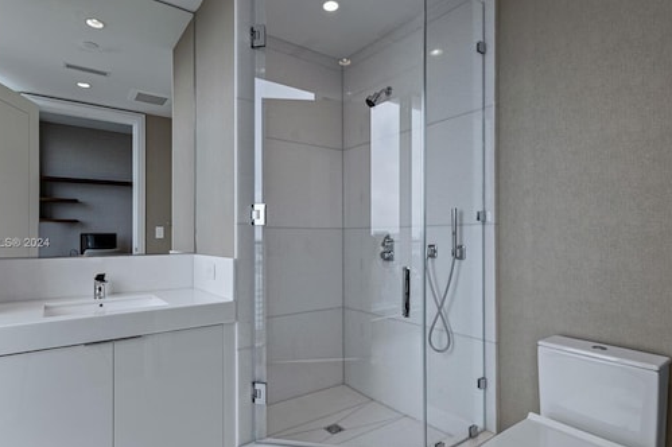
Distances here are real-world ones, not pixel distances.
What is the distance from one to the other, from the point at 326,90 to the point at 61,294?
67.7 inches

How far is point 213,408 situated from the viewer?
1784mm

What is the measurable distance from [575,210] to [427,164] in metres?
0.68

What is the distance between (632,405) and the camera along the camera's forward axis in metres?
1.54

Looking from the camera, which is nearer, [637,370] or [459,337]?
[637,370]

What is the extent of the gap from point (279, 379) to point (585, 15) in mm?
2201

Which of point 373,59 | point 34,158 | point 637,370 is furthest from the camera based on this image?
point 373,59

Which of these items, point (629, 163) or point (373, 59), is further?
point (373, 59)

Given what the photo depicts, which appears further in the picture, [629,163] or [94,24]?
[94,24]

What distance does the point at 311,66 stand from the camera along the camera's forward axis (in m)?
2.23

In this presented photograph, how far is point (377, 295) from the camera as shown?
2.23 meters

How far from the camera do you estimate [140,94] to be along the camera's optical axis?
7.16ft

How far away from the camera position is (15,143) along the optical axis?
1.81 m

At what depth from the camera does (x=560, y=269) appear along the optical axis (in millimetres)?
1922

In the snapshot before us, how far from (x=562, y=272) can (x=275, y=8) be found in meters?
1.87

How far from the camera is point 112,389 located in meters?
1.52

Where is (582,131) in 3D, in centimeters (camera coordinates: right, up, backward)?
(106, 40, -187)

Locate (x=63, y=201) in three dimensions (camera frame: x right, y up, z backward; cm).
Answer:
(-136, 11, -195)

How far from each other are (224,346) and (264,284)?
0.36 meters

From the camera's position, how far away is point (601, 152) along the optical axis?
1812mm

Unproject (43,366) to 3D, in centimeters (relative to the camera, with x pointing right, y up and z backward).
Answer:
(-106, -52, -137)

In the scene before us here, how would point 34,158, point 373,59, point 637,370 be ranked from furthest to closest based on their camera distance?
1. point 373,59
2. point 34,158
3. point 637,370

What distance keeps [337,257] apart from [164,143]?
45.5 inches
